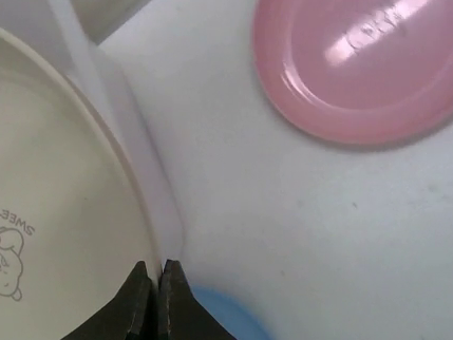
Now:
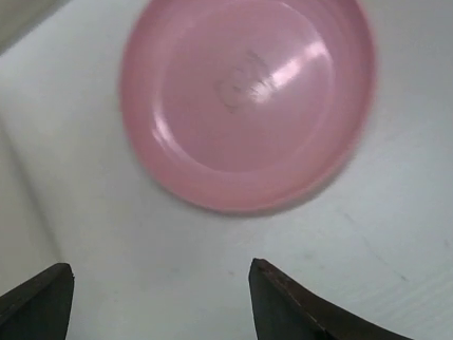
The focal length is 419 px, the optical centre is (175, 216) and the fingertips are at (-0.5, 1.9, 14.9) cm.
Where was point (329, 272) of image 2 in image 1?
out of view
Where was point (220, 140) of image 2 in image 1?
[347, 81]
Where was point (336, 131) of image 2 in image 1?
out of view
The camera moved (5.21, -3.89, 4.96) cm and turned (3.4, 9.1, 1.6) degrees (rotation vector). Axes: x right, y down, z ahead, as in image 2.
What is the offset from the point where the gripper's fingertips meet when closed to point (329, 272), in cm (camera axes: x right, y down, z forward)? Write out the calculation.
In image 1: out of view, so can't triangulate
Depth ≈ 31.1 cm
Right of the camera = (x − centre x) × depth ÷ focal length = (329 − 175) × 31.1 ÷ 419 = 11.4 cm
Down from the camera = (y − centre y) × depth ÷ focal length = (272 − 216) × 31.1 ÷ 419 = 4.2 cm
Offset = (right, down, depth) − fingertips = (11.4, 4.2, 31.1) − (-0.5, 1.9, 14.9) = (11.9, 2.3, 16.2) cm
Between the fingers? no
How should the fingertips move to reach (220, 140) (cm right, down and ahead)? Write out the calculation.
In image 1: (347, 81)
Lens distortion: small
Corrected for the turn = (347, 81) rotated by (-3.4, -9.1, -1.6) degrees = (268, 110)
Parallax in x = 268 − 220 = 48 px
Pixels from centre = 268 − 175 = 93 px
Depth = (focal length × move right − pixels from centre × move ahead) ÷ parallax = (419 × 5.21 − 93 × 4.96) ÷ 48 = (2182.99 − 461.28) ÷ 48 = 1721.71 ÷ 48 = 35.9 cm
Right of the camera = (x − centre x) × depth ÷ focal length = (220 − 175) × 35.9 ÷ 419 = 3.9 cm
Down from the camera = (y − centre y) × depth ÷ focal length = (140 − 216) × 35.9 ÷ 419 = -6.5 cm
Offset = (right, down, depth) − fingertips = (3.9, -6.5, 35.9) − (-0.5, 1.9, 14.9) = (4.4, -8.4, 21.0) cm
Between the fingers? no
